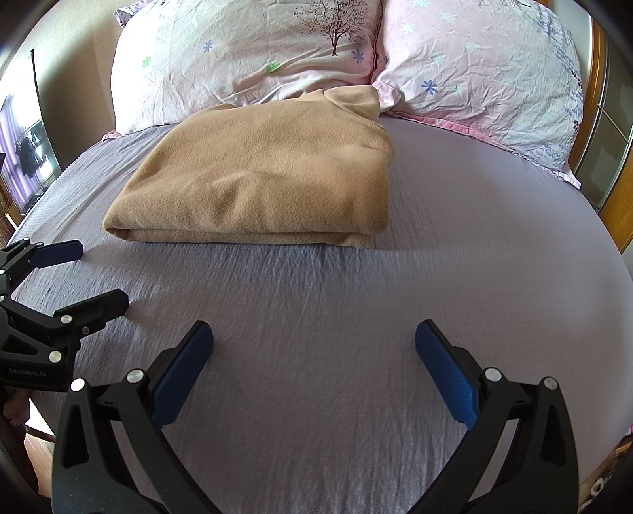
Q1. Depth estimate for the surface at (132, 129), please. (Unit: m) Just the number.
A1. 0.345

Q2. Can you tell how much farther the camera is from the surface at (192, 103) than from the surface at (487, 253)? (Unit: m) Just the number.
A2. 0.149

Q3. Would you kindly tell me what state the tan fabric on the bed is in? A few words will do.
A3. Neatly folded

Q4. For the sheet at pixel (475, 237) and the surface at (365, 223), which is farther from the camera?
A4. sheet at pixel (475, 237)

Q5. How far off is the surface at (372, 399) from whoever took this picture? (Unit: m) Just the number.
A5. 0.097

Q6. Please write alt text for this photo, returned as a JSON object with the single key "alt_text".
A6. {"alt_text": "Black gripper jaws with blue pads above a bed with a greyish-purple sheet, a folded tan blanket and two patterned pillows."}

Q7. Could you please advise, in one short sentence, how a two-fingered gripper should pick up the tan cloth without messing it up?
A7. Grip all the layers together at one edge and lift slowly, keeping it level.

